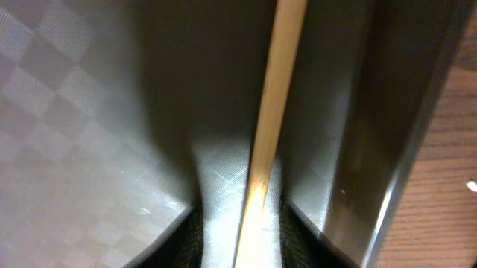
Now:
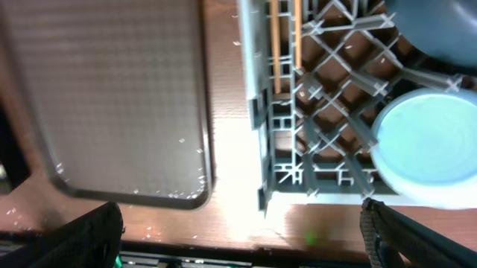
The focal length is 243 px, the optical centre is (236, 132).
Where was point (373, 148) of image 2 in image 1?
out of view
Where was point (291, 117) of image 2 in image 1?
out of view
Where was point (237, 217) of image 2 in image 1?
out of view
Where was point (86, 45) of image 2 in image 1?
out of view
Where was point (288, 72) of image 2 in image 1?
out of view
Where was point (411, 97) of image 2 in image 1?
out of view
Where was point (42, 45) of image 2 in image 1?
out of view
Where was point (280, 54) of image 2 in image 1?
out of view
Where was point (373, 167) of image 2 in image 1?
out of view
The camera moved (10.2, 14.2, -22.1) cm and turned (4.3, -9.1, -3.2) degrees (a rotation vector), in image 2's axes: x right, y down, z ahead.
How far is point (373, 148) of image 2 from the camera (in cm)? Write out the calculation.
Match in image 1: out of view, so can't triangulate
Depth by eye ≈ 23.6 cm
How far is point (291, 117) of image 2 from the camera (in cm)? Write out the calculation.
Match in image 1: out of view, so can't triangulate
Depth by eye ≈ 30.3 cm
